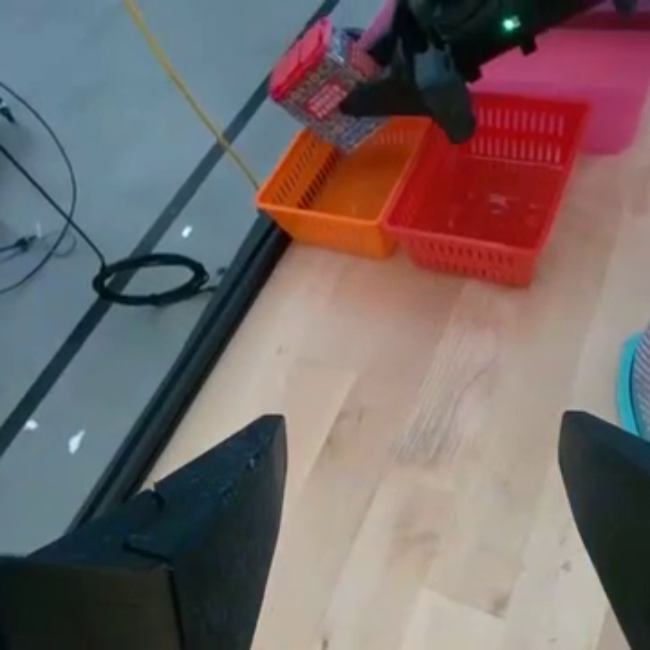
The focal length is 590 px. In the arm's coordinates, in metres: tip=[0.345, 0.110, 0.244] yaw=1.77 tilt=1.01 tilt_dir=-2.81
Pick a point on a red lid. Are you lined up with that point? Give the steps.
Red lid: at (295, 65)
Going straight down, the gripper lands at: (489, 648)
Offset right in the image ≈ -0.086 m
Offset up in the image ≈ 0.359 m
Image right, in the arm's axes = (cos(yaw), sin(yaw)) = (cos(1.77), sin(1.77)) = (-0.198, 0.980)
Image up, in the arm's axes = (-sin(yaw), cos(yaw)) = (-0.980, -0.198)
Move = offset right × image right + offset up × image up = -0.086 × (-0.198, 0.980) + 0.359 × (-0.980, -0.198) = (-0.335, -0.155) m
Goal = tip + move = (0.345, 0.110) + (-0.335, -0.155) = (0.010, -0.045) m
Distance to move = √((-0.335)² + (-0.155)²) = 0.369 m
Lined up (within 0.02 m)? 0.369 ≥ 0.02, so no
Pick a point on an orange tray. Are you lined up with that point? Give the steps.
Orange tray: at (327, 197)
Going straight down, the gripper lands at: (489, 648)
Offset right in the image ≈ -0.092 m
Offset up in the image ≈ 0.347 m
Image right, in the arm's axes = (cos(yaw), sin(yaw)) = (cos(1.77), sin(1.77)) = (-0.198, 0.980)
Image up, in the arm's axes = (-sin(yaw), cos(yaw)) = (-0.980, -0.198)
Move = offset right × image right + offset up × image up = -0.092 × (-0.198, 0.980) + 0.347 × (-0.980, -0.198) = (-0.322, -0.159) m
Goal = tip + move = (0.345, 0.110) + (-0.322, -0.159) = (0.023, -0.049) m
Distance to move = √((-0.322)² + (-0.159)²) = 0.359 m
Lined up (within 0.02 m)? 0.359 ≥ 0.02, so no
